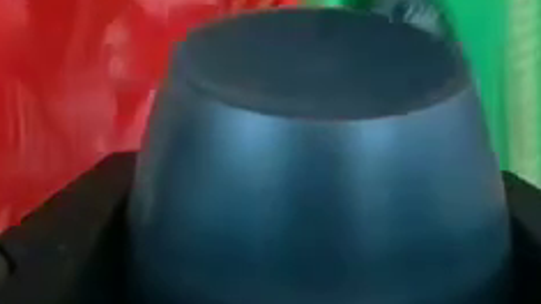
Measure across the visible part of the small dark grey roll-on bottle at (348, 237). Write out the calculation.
True size ≈ 3.9 cm
Edge pixels: (130, 237), (507, 237)
Apparent size = 507 − 130 = 377 px
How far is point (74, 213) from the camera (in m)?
0.08
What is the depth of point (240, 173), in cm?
7.1
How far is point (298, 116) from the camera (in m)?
0.07
